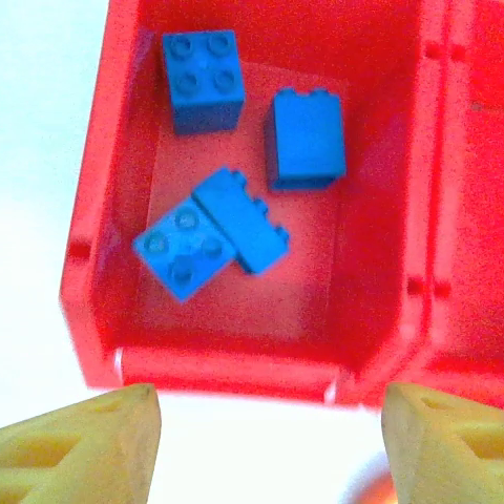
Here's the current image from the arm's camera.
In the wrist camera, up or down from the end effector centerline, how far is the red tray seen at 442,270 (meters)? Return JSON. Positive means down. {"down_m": -0.003}
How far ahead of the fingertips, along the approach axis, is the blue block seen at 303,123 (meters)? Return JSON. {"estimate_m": 0.125}
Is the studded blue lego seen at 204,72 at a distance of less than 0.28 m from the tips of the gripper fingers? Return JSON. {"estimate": true}
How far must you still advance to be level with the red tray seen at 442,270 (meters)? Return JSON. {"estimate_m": 0.060}
